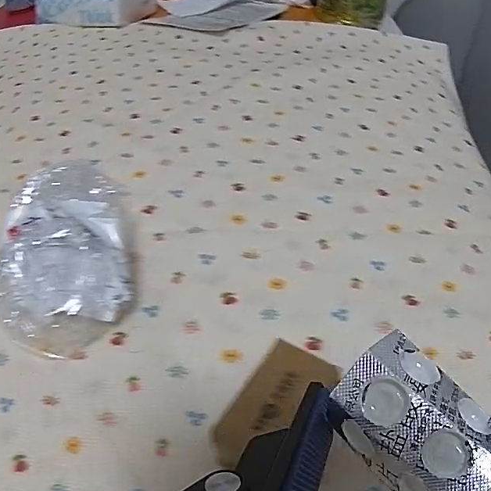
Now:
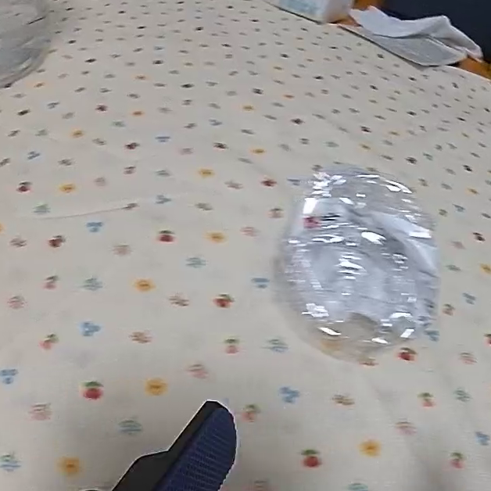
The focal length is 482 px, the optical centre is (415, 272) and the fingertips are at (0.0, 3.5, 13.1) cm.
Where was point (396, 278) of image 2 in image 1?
[85, 263]
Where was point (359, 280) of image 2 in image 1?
[57, 275]
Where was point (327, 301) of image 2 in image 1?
[32, 304]
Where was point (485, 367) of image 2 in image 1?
[213, 332]
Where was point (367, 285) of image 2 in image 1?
[64, 278]
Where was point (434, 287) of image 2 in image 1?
[123, 260]
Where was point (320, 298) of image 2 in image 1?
[28, 303]
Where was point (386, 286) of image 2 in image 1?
[80, 274]
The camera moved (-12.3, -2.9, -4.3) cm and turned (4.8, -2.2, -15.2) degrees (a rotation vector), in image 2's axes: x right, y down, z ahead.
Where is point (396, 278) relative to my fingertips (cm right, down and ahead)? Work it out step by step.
Match in image 1: (85, 263)
Lens distortion: too large to triangulate
Estimated depth ~ 22.1 cm
Right of the camera = (x - centre x) * depth / focal length = (396 - 415) * 22.1 / 482 = -0.9 cm
Down from the camera = (y - centre y) * depth / focal length = (278 - 272) * 22.1 / 482 = 0.3 cm
Offset = (right, down, depth) - fingertips = (-0.9, 0.3, 22.1) - (0.0, 3.5, 13.1) = (-0.9, -3.2, 9.0) cm
Would the fingertips close on that exact spot? no
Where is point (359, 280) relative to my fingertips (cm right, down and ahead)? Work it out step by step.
Match in image 1: (57, 275)
Lens distortion: too large to triangulate
Estimated depth ~ 21.6 cm
Right of the camera = (x - centre x) * depth / focal length = (359 - 415) * 21.6 / 482 = -2.5 cm
Down from the camera = (y - centre y) * depth / focal length = (280 - 272) * 21.6 / 482 = 0.4 cm
Offset = (right, down, depth) - fingertips = (-2.5, 0.4, 21.6) - (0.0, 3.5, 13.1) = (-2.5, -3.1, 8.5) cm
Would the fingertips close on that exact spot? no
